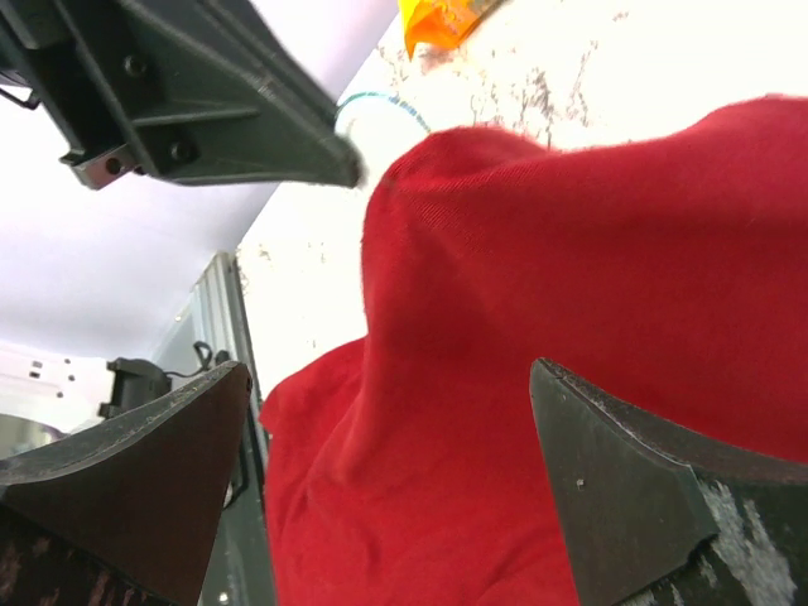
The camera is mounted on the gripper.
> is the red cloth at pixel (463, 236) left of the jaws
no
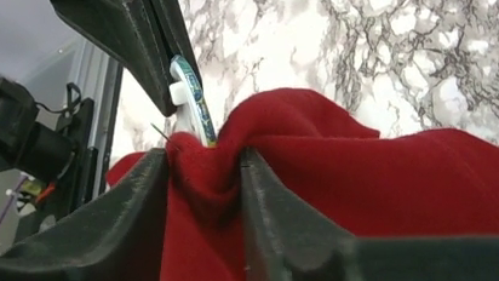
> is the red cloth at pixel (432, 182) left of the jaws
no
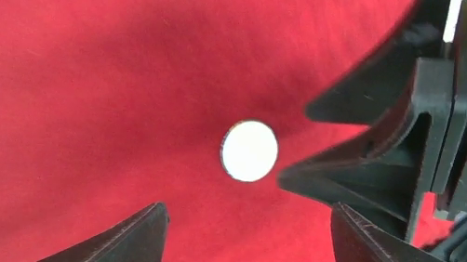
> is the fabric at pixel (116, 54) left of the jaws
yes
